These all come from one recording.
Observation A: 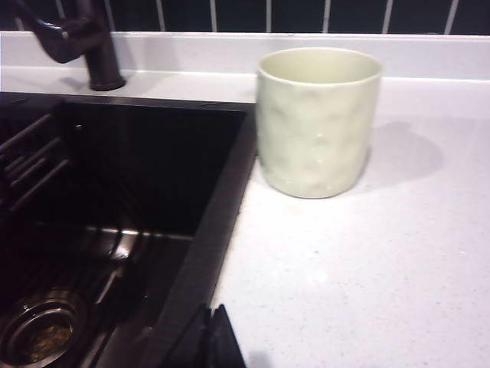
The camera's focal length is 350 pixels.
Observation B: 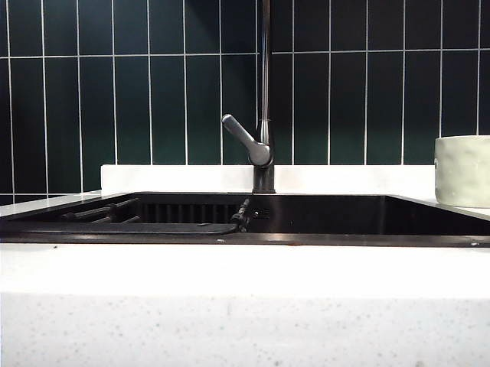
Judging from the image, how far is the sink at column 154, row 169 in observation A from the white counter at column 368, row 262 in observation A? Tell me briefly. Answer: roughly 31.5 cm
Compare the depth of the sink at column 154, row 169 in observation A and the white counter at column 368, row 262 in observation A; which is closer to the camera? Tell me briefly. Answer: The white counter is the nearer one.
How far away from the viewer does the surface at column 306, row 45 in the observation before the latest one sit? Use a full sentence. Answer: The camera is 47.3 cm from the surface at column 306, row 45 in the observation before the latest one.
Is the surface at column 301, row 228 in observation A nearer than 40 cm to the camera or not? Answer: Yes
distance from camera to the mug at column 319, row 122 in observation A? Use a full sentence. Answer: The mug at column 319, row 122 in observation A sits about 23.1 cm away.
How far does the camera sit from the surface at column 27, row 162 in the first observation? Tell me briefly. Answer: I'd say 40.8 cm.
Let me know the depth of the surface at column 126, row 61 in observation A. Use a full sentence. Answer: The surface at column 126, row 61 in observation A sits about 53.3 cm away.
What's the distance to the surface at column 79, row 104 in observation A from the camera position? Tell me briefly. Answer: Looks like 42.1 cm.
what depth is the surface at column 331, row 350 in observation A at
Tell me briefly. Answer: It's 17.4 cm away.
